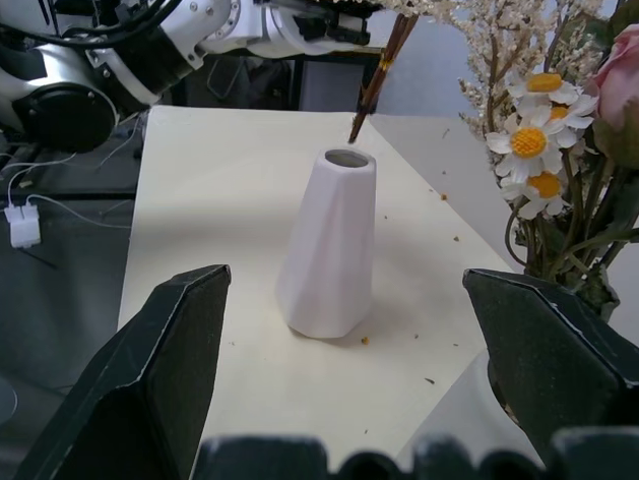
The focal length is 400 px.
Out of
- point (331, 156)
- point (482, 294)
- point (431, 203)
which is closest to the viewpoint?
point (482, 294)

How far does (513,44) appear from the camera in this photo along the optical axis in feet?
0.432

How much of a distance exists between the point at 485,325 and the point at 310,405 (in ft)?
0.736

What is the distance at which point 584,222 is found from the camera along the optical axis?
0.134 meters

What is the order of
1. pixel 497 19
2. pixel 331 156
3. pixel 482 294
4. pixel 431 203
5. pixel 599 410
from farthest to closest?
1. pixel 431 203
2. pixel 331 156
3. pixel 497 19
4. pixel 482 294
5. pixel 599 410

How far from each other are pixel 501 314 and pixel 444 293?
0.338m

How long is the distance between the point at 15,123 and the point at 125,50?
98 millimetres

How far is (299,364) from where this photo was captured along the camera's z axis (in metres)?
0.318

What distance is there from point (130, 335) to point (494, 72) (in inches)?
5.40

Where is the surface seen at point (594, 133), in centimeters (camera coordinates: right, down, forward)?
(8.4, -3.2, 12.1)

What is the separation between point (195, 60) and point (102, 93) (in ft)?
0.260

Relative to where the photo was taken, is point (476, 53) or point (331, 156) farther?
point (331, 156)

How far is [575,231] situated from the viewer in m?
0.135

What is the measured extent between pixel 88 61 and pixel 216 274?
30.6 cm

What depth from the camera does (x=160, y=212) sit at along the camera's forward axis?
1.490 ft

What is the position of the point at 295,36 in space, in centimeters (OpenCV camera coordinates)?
(-1.9, -16.1, 31.2)

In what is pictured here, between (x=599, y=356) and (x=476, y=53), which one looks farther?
(x=476, y=53)

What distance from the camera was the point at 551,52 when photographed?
129 millimetres

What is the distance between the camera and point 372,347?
0.344 metres

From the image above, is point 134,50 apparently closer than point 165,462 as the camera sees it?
No

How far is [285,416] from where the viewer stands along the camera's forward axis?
0.924 ft

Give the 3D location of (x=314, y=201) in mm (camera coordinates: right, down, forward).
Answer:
(-3, -27, 278)

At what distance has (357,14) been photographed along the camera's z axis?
303 mm
